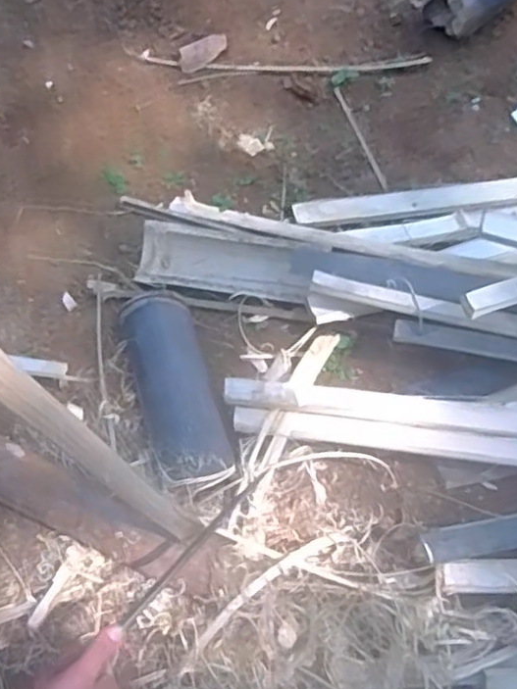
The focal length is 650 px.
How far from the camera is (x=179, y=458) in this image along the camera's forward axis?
2.287ft

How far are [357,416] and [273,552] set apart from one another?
0.183 m

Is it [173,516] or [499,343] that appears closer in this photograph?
[173,516]

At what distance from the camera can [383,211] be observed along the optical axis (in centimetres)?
95.0

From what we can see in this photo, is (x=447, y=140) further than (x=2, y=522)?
Yes

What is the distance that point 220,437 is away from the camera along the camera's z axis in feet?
2.425

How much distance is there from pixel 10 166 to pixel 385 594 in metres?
0.781

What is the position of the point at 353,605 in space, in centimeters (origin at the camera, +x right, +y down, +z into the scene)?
(9.6, 27.0, 67.4)

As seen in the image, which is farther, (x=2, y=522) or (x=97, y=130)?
(x=97, y=130)

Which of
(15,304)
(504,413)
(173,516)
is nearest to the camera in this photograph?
(173,516)

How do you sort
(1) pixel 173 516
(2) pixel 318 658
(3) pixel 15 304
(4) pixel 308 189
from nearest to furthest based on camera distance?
1. (1) pixel 173 516
2. (2) pixel 318 658
3. (3) pixel 15 304
4. (4) pixel 308 189

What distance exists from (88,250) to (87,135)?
0.228 meters

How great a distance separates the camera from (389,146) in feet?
3.411

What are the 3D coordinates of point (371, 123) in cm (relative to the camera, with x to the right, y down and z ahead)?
(16.6, -33.7, 106.5)

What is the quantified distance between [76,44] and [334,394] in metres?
0.754

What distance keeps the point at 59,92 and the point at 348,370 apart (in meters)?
0.647

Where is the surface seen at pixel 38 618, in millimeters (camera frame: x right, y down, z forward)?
(-224, 280, 623)

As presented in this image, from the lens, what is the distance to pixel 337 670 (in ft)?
2.104

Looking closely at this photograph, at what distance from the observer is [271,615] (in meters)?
0.659

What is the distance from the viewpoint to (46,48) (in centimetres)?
108.5

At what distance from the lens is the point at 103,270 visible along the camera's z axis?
86.7 cm

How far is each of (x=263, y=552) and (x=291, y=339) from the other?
11.05 inches

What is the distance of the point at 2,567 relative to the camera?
2.182 ft
